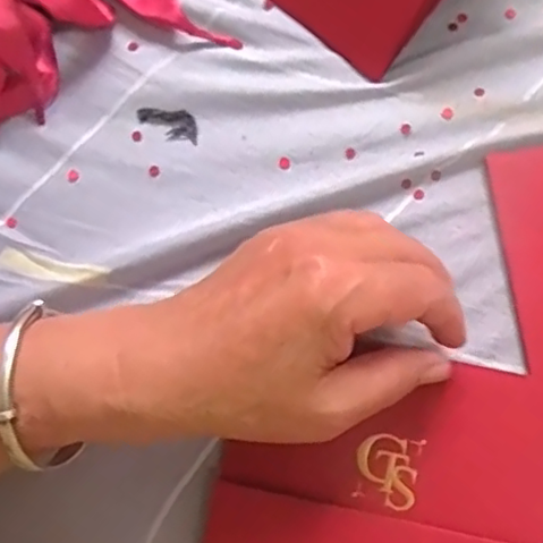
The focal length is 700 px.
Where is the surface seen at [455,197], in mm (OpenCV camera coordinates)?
(88, -35, 332)

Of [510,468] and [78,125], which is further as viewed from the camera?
[78,125]

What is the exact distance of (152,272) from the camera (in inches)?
12.91

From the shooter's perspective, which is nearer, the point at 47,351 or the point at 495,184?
the point at 47,351

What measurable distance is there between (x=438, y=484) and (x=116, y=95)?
0.243m

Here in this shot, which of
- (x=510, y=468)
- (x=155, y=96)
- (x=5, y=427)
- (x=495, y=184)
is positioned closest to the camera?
(x=5, y=427)

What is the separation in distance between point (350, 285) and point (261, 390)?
47 mm

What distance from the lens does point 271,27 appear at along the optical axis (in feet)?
1.217

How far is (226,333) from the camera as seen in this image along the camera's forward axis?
0.238 m

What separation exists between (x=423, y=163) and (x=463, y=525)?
16.8 centimetres

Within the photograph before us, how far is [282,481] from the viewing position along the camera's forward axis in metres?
0.289

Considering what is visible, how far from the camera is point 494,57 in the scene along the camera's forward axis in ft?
1.154

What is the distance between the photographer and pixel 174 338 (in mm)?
246

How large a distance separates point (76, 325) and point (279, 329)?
0.079 m

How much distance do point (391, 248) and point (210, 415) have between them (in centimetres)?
9.3

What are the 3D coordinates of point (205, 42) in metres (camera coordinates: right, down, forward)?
(-0.032, -0.116, 0.372)

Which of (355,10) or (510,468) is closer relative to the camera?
(510,468)

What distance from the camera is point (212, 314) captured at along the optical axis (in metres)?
0.245

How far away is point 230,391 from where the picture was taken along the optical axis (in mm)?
235

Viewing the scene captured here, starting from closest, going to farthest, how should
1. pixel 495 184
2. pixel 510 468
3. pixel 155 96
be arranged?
pixel 510 468 → pixel 495 184 → pixel 155 96

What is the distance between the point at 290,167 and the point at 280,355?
0.137 m

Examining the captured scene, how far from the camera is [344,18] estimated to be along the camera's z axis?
14.03 inches

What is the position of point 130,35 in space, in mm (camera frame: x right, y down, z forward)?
(-71, -119, 377)
